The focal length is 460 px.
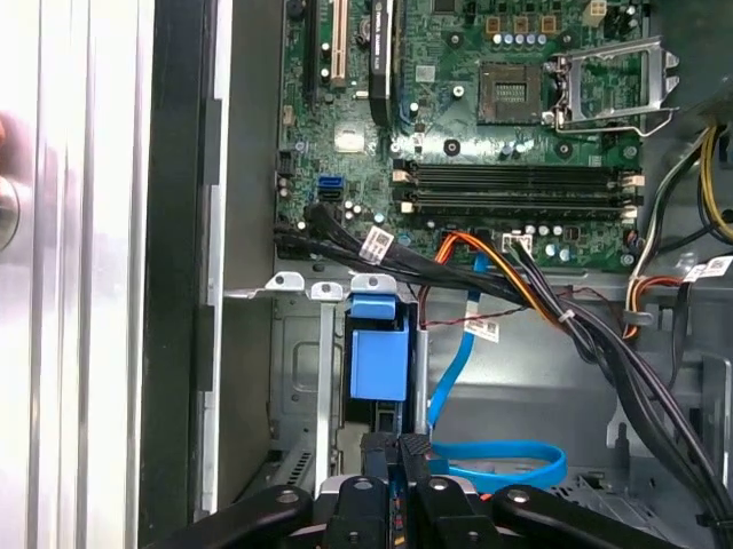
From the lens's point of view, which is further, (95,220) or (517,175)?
(95,220)

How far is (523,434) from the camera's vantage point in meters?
0.32

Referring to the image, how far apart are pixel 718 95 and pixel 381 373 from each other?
24.0cm

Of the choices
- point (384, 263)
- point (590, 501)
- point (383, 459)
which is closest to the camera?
point (383, 459)

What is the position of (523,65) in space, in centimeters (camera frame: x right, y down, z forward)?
(10.8, -14.5, 30.4)

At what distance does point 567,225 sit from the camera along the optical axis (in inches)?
11.70

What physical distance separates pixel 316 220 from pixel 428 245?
8.4 centimetres

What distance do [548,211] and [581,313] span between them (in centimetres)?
7.2

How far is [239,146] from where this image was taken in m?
0.20

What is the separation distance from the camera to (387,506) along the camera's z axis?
108mm

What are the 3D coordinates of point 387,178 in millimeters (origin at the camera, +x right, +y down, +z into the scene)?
(16, -69, 312)

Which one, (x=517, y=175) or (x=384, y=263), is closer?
(x=384, y=263)

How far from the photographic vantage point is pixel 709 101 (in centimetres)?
25.1

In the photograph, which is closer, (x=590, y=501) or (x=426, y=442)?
(x=426, y=442)

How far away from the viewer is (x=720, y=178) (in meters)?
0.31

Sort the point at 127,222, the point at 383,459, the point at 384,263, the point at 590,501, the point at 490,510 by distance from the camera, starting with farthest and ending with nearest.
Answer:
the point at 127,222 > the point at 590,501 > the point at 384,263 > the point at 383,459 > the point at 490,510

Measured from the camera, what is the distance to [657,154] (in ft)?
1.01

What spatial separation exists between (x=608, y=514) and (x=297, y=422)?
0.21m

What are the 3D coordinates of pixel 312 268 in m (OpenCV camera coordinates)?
(-0.037, -0.008, 0.327)

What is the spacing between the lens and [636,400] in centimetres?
20.8

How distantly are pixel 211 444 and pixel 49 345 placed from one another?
26.4cm

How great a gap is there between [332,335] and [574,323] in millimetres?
146

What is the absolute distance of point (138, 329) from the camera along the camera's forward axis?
1.135ft
